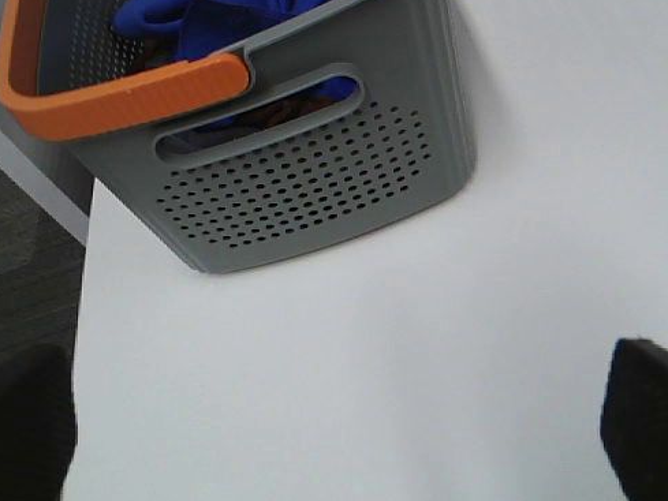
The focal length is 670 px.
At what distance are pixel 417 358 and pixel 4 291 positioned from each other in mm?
1383

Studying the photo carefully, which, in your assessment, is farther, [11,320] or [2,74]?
[11,320]

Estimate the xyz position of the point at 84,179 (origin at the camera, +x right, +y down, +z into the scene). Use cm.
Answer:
(-23.9, -6.8, 64.6)

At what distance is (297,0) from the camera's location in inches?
21.65

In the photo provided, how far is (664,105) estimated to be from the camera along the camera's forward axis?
459 mm

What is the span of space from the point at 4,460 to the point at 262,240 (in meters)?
0.360

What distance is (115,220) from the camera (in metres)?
0.566

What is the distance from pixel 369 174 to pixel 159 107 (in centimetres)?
14.0

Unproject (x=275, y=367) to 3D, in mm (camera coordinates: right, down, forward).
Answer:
(-38, 76, 442)

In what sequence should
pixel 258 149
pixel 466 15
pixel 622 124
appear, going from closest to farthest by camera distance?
1. pixel 258 149
2. pixel 622 124
3. pixel 466 15

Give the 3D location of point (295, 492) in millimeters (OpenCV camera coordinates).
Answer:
(-22, 137, 395)

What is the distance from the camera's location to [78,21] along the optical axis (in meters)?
0.486

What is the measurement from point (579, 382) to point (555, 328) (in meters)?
0.035

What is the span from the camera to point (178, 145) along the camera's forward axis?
38.9cm

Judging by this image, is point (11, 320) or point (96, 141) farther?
point (11, 320)

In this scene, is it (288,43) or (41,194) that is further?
(41,194)

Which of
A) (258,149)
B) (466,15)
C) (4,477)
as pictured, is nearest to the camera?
(4,477)

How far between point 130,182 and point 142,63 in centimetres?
19.9

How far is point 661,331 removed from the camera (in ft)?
1.236

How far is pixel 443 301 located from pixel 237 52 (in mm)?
203

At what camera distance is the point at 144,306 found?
50.6 cm

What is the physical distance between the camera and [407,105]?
15.11 inches

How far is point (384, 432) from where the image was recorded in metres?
0.396
